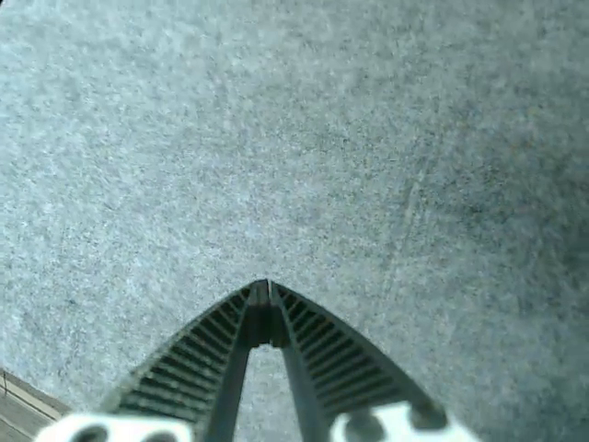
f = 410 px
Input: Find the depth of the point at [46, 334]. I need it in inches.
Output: 13.1
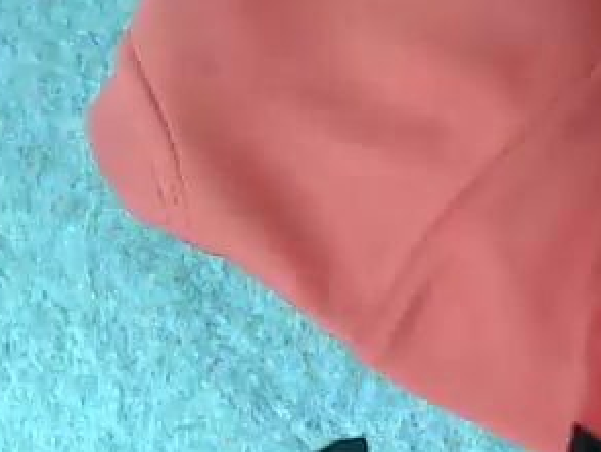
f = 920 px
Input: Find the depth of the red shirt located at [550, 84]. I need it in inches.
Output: 7.9
